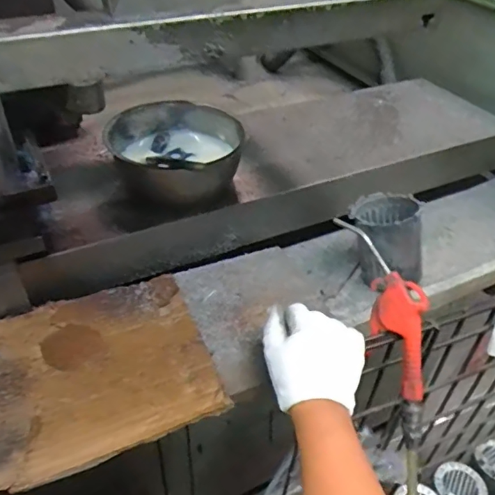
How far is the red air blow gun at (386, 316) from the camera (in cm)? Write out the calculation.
Opposite edges: (339, 218), (413, 448)
Physical span ≈ 26.4 cm
Apparent span = √((413 − 339)² + (448 − 218)²) = 242 px
Focal length ≈ 490 px
Distance = focal length × physical span / apparent span = 490 × 26.4 / 242 = 53.5 cm
